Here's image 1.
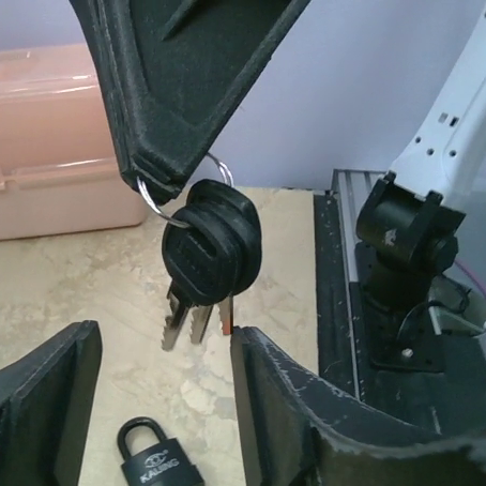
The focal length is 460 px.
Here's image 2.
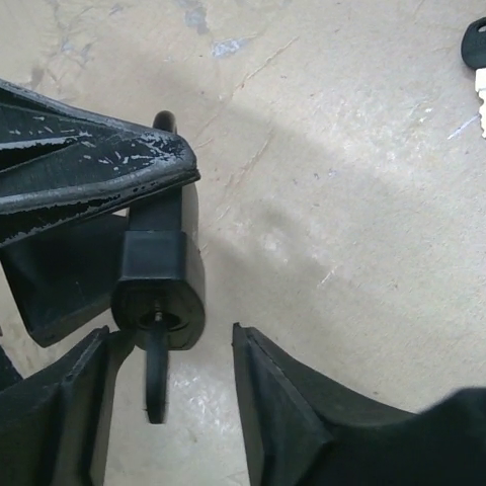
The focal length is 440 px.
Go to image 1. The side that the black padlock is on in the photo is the left.
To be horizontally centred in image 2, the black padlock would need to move right.
